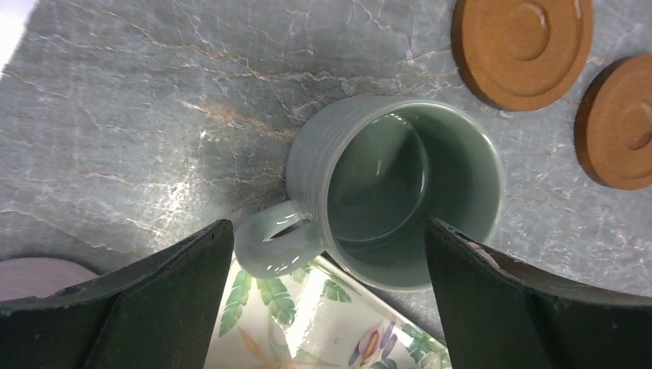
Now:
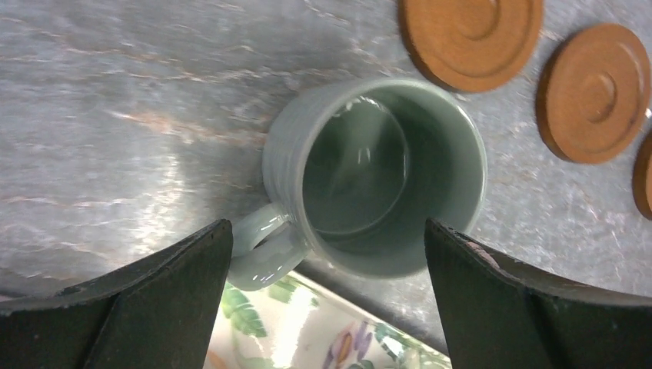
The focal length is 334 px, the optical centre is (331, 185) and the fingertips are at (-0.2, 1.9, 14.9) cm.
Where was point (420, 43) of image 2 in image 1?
[471, 60]
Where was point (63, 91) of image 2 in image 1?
[143, 80]
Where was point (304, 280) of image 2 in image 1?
[340, 275]
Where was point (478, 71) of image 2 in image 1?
[524, 90]
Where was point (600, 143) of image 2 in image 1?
[636, 170]
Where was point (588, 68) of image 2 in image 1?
[631, 95]
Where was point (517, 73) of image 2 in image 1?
[560, 95]
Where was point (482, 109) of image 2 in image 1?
[523, 127]
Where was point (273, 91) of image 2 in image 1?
[329, 95]
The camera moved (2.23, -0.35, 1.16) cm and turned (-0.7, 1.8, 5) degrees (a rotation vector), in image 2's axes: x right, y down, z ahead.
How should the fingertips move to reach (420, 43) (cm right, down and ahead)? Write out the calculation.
Match in image 1: (471, 60)
Lens distortion: small
With the camera's turn undone = (471, 60) rotated by (0.7, -1.8, -5) degrees = (448, 46)
Parallax in x = 448 - 420 = 28 px
Pixels from centre = 448 - 331 = 117 px
Depth = (focal length * move right - pixels from centre * move ahead) / parallax = (334 * 2.23 - 117 * 1.16) / 28 = (744.82 - 135.72) / 28 = 609.1 / 28 = 21.8 cm
Right of the camera = (x - centre x) * depth / focal length = (420 - 331) * 21.8 / 334 = 5.8 cm
Down from the camera = (y - centre y) * depth / focal length = (43 - 185) * 21.8 / 334 = -9.3 cm
Offset = (right, down, depth) - fingertips = (5.8, -9.3, 21.8) - (-0.2, 1.9, 14.9) = (6.0, -11.2, 6.9) cm
Between the fingers? no
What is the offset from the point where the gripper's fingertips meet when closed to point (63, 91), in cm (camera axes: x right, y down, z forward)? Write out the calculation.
Match in image 1: (143, 80)
Lens distortion: small
With the camera's turn undone = (143, 80) rotated by (0.7, -1.8, -5) degrees = (119, 91)
Parallax in x = 119 - 63 = 56 px
Pixels from centre = 119 - 331 = -212 px
Depth = (focal length * move right - pixels from centre * move ahead) / parallax = (334 * 2.23 - (-212) * 1.16) / 56 = (744.82 - (-245.92)) / 56 = 990.74 / 56 = 17.7 cm
Right of the camera ≈ -14.4 cm
Down from the camera ≈ -5.1 cm
Offset = (right, down, depth) - fingertips = (-14.4, -5.1, 17.7) - (-0.2, 1.9, 14.9) = (-14.2, -7.0, 2.8) cm
Between the fingers? no
